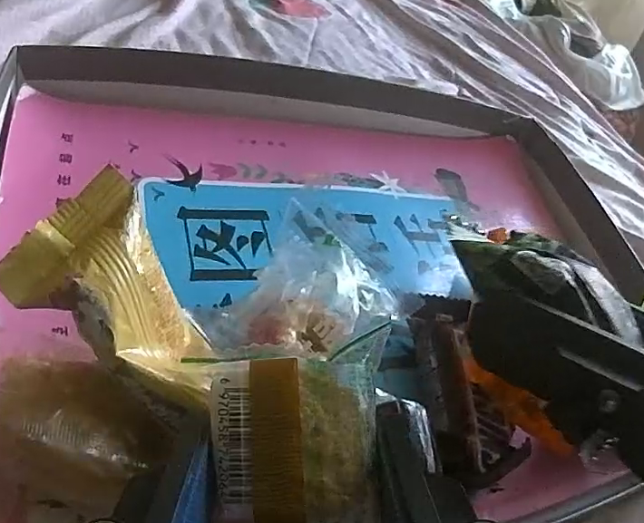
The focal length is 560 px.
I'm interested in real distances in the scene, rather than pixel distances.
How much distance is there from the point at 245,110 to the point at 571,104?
14.00 inches

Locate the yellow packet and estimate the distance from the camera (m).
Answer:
[289,435], 0.105 m

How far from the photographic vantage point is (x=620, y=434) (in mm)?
97

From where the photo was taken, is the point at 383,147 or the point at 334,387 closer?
the point at 334,387

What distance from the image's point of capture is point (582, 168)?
1.242ft

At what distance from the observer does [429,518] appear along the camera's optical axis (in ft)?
0.269

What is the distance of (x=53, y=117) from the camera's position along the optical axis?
8.65 inches

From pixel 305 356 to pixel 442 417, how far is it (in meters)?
0.085

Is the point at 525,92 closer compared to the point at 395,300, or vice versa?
the point at 395,300

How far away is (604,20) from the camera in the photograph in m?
1.469

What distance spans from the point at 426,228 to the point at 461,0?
476mm

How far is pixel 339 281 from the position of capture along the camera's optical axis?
173mm

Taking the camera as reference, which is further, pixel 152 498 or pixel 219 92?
pixel 219 92

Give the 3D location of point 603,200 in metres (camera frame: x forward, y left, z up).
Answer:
(0.358, -0.198, 0.044)

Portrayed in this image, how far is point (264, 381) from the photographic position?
0.110 m

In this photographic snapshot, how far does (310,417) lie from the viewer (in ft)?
0.352

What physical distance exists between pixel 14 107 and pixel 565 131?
39.1 cm

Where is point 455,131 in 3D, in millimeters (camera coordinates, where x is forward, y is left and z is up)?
(323, -80, 78)
